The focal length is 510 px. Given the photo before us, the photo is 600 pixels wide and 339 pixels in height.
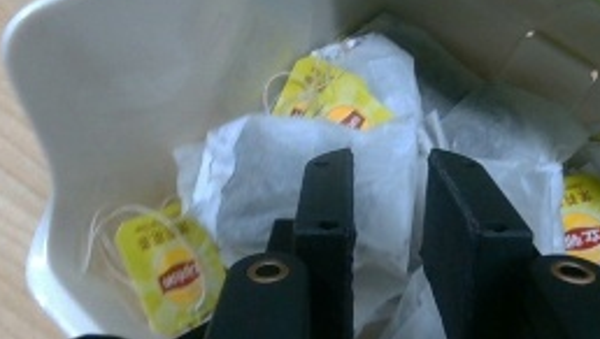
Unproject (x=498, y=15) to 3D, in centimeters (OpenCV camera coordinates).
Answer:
(6.1, -4.7, 15.1)

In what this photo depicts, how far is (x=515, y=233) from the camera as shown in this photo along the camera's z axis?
7.2cm

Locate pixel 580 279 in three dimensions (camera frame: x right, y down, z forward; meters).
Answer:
(0.038, 0.015, 0.066)

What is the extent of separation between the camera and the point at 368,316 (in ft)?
0.34

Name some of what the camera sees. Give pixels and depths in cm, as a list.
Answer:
- box (138, 22): 11.0 cm
- white tea bag (259, 172): 10.9 cm

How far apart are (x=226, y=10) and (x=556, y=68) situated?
10.0cm

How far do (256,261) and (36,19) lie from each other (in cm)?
6.0

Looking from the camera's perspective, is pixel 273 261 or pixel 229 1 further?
pixel 229 1

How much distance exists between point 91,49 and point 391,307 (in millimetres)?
80

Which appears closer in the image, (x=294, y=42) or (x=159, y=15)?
(x=159, y=15)

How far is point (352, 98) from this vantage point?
0.15 m

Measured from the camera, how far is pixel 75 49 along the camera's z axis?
0.336 feet

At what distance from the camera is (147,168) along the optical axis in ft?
0.46

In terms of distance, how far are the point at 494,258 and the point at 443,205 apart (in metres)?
0.02

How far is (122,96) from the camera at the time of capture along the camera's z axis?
0.12 meters

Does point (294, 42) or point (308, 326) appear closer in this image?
point (308, 326)

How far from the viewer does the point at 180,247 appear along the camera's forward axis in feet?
0.45

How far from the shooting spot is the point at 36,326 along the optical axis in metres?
0.17
